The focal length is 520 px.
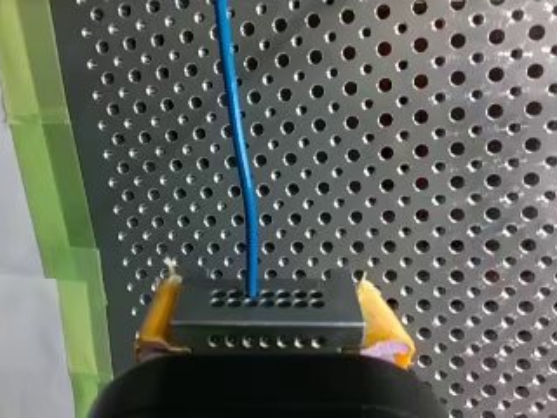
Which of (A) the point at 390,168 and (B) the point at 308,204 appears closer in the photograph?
(A) the point at 390,168

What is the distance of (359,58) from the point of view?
1.030ft

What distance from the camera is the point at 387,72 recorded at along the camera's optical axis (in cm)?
31.3

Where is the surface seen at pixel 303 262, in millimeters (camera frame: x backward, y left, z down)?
(-355, -17, 36)

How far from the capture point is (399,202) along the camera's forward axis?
0.331 metres

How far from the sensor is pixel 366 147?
32.6 centimetres

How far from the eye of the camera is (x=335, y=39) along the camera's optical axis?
0.316m

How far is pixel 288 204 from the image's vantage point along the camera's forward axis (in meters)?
0.347

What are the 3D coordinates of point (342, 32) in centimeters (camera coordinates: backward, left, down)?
(-31.2, -3.7, -10.3)

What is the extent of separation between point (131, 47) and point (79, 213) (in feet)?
0.413

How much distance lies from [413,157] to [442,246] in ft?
0.195

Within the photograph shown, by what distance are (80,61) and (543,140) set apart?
0.293m

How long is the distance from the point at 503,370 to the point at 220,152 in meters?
0.233

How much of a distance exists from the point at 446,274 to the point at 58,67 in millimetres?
292

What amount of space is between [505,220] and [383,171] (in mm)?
77

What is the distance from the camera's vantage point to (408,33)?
0.305 m

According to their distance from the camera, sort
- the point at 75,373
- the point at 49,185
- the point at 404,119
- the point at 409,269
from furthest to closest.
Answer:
the point at 75,373 → the point at 49,185 → the point at 409,269 → the point at 404,119

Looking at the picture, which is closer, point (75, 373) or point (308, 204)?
point (308, 204)

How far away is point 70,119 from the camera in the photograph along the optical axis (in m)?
0.365

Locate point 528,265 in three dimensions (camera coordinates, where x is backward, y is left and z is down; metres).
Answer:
(-0.324, -0.151, 0.034)

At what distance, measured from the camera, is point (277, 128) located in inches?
13.19

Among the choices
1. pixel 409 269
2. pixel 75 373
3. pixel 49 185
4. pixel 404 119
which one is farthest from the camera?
pixel 75 373

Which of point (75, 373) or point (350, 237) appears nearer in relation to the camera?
point (350, 237)
